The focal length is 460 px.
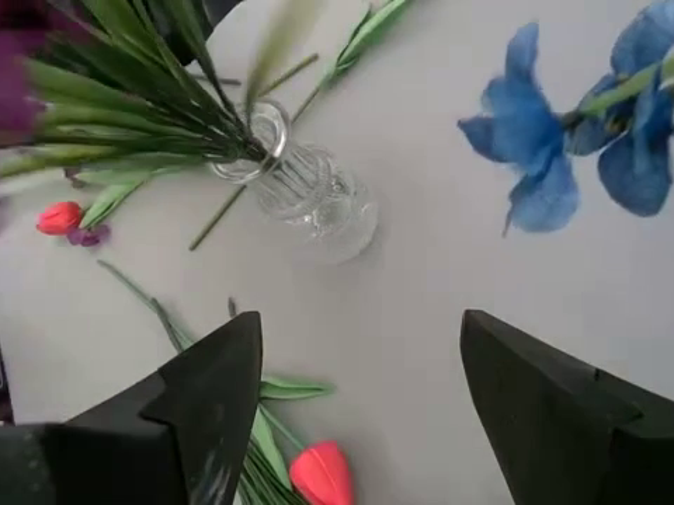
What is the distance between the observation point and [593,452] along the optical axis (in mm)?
62

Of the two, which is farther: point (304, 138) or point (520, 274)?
point (304, 138)

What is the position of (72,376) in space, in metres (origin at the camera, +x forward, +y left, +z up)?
(0.411, 0.248, -0.116)

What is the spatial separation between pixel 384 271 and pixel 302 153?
111 millimetres

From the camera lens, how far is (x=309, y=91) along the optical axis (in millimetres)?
398

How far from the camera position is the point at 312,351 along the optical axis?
1.069ft

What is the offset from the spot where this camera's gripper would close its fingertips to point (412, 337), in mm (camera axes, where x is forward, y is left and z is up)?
(192, -43, -36)

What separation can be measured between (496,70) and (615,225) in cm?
14.0

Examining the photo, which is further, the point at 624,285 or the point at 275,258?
the point at 275,258

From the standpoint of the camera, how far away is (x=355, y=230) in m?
0.298

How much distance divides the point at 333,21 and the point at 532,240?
26.8cm

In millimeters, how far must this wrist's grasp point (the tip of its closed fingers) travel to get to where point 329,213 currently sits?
173

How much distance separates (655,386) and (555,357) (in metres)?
0.214

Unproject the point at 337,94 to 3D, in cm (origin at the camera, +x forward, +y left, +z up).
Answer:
(38.5, 0.0, 13.3)

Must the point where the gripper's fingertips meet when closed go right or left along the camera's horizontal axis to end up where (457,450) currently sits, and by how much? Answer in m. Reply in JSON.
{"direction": "right", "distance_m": 0.065}

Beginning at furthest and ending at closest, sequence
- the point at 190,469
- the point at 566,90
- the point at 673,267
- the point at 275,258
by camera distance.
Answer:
the point at 275,258 > the point at 566,90 > the point at 673,267 > the point at 190,469

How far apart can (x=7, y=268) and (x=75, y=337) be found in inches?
6.16

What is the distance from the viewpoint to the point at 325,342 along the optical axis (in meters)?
0.324

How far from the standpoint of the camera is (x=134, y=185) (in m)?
0.446

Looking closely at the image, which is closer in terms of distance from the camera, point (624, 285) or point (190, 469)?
point (190, 469)

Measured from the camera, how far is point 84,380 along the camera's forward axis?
40.3 cm

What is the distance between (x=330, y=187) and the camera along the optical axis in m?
0.273

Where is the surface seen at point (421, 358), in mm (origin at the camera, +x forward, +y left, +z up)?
(294, -55, -69)

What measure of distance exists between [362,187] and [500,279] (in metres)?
0.114

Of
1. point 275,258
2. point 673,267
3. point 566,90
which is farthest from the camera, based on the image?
point 275,258

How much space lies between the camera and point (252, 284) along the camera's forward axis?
1.191 ft

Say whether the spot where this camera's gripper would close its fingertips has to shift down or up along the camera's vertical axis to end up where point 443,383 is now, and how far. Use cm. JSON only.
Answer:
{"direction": "down", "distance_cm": 6.2}
